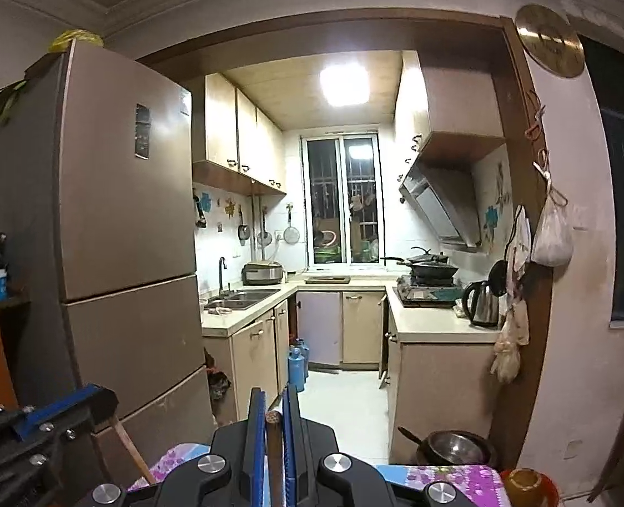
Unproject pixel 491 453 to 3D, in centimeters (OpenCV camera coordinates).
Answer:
(84.3, 84.5, 119.0)

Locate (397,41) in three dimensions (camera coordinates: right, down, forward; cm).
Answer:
(40.3, -95.2, 128.3)

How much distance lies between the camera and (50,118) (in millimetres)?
639

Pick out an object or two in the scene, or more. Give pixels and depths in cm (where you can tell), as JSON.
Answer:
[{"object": "wooden chopstick", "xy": [277, 495]}, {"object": "tall fridge", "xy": [129, 239], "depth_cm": 84.1}, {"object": "metal pan", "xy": [451, 447], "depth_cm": 129.7}, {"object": "purple flowered cloth", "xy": [434, 473], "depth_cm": 58.4}, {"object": "kitchen", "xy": [345, 372], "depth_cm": 293.0}]

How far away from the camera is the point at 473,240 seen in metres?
1.915

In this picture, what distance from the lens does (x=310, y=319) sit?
295.3cm

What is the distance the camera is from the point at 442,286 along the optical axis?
194.0 centimetres

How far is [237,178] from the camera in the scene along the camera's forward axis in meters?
2.377

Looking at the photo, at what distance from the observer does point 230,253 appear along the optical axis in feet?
9.455

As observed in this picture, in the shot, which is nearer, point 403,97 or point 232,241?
point 403,97

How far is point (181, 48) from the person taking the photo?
1265mm

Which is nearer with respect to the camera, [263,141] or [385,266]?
[263,141]

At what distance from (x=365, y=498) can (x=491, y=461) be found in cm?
159.9

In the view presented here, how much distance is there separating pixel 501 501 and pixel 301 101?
2.798 meters

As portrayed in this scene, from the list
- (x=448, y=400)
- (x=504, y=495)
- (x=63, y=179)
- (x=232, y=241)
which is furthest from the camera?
(x=232, y=241)

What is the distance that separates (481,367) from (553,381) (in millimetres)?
382

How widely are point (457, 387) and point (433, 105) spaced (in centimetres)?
126.8

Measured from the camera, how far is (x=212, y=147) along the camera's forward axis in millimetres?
1818
